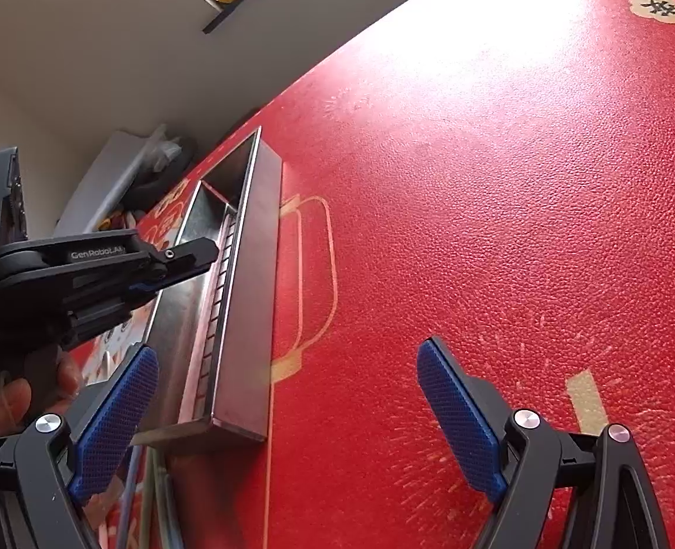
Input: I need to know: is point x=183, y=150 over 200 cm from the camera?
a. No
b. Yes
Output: a
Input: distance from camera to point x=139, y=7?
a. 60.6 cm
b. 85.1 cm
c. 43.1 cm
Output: b
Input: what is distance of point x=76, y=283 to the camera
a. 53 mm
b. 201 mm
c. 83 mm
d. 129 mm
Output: d
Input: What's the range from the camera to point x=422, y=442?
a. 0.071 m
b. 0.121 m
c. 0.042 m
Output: b
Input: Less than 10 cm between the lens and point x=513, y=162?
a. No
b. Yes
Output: a
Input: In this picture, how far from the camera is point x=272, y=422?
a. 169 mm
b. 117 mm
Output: a
